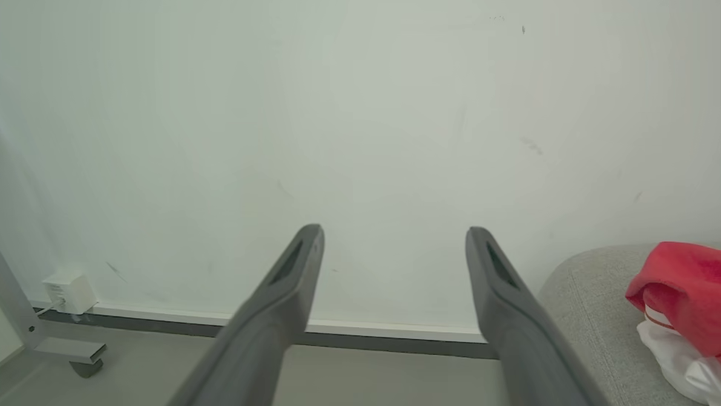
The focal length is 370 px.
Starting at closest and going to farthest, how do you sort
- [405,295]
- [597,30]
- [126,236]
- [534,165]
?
1. [597,30]
2. [534,165]
3. [405,295]
4. [126,236]

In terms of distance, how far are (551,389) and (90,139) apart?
0.892 m

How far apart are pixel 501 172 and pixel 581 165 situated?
0.388 ft

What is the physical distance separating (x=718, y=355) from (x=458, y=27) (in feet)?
1.497

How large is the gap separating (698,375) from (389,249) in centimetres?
48.6

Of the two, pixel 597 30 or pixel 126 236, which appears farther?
pixel 126 236

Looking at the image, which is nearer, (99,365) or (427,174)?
(427,174)

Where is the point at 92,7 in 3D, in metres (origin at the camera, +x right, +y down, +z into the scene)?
(-0.441, -0.322, 0.631)

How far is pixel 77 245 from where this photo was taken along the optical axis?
0.876 meters

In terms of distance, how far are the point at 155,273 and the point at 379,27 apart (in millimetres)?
713

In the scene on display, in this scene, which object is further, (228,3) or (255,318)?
(228,3)

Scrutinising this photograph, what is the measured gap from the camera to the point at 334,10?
0.526 meters

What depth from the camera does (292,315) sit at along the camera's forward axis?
0.084 meters

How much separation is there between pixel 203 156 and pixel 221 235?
0.162m

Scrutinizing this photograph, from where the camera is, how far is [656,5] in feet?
1.346

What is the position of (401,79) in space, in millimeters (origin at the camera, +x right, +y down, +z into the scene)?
(60, -183, 537)

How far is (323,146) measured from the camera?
2.017ft

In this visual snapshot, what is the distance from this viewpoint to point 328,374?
72.6cm

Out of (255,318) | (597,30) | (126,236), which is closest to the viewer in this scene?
(255,318)

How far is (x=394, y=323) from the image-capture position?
0.727 metres

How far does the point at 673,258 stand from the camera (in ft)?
0.817

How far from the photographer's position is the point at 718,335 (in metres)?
0.194

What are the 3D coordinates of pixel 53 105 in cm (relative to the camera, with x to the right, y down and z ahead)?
(-58.4, -18.5, 73.4)
